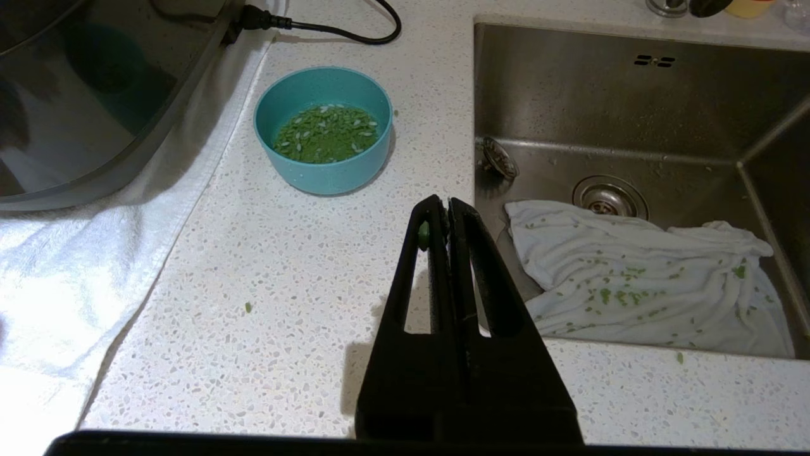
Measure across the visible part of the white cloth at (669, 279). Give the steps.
True size: about 31.5 cm
Opposite edges: (523, 265), (774, 290)
Size in the image = sqrt((774 - 523)^2 + (290 - 265)^2) = 252 px
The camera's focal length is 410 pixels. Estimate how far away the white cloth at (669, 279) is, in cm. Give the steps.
Depth = focal length * true size / size in the image = 410 * 31.5 / 252 = 51.2 cm
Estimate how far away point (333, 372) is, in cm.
26.1
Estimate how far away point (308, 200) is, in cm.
32.7
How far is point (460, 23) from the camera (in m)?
0.447
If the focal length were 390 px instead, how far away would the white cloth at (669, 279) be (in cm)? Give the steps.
Depth = focal length * true size / size in the image = 390 * 31.5 / 252 = 48.8 cm
